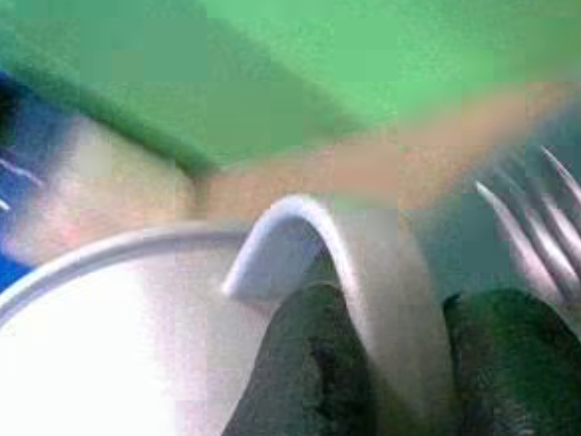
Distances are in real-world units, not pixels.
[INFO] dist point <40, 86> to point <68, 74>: 2 inches
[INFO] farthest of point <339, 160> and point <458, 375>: point <339, 160>
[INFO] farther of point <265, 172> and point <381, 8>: point <265, 172>
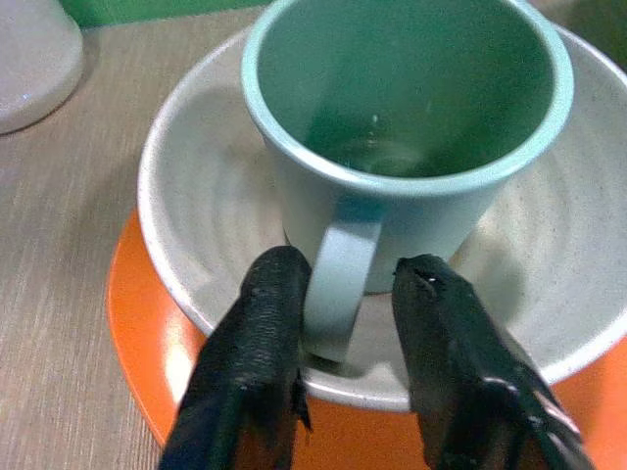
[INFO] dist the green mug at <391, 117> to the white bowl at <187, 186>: 3 inches
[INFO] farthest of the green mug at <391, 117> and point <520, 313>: the green mug at <391, 117>
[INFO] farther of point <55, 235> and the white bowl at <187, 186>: point <55, 235>
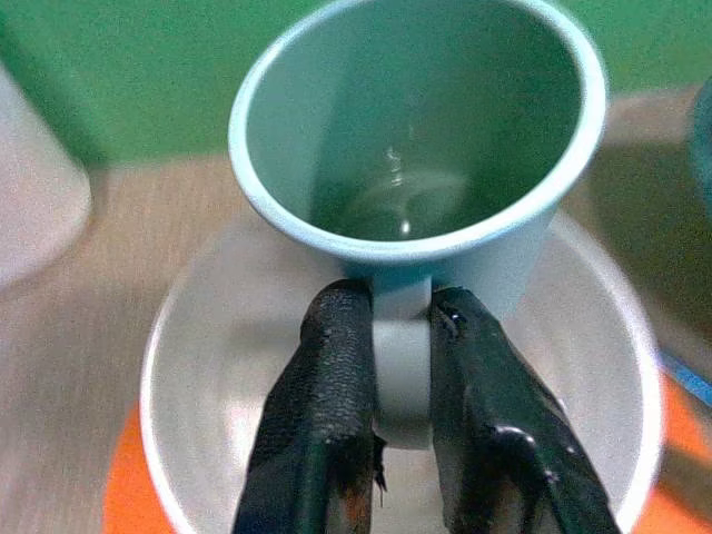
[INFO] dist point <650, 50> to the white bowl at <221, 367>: 12 inches
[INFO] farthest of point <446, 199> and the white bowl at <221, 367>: the white bowl at <221, 367>
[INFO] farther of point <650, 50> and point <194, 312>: point <650, 50>
